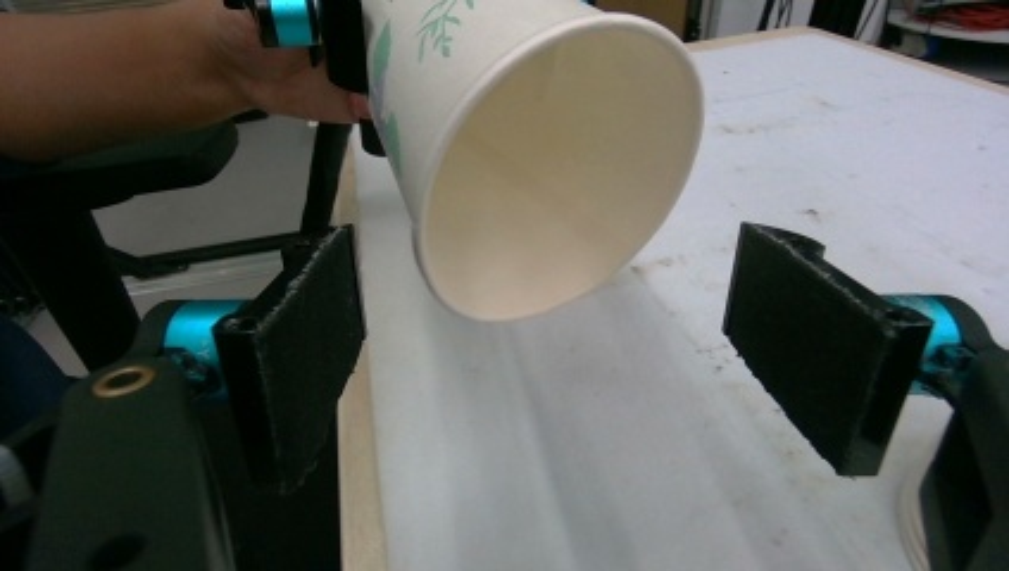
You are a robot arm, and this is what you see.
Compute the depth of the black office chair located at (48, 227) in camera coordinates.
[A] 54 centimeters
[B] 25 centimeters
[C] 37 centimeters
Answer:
C
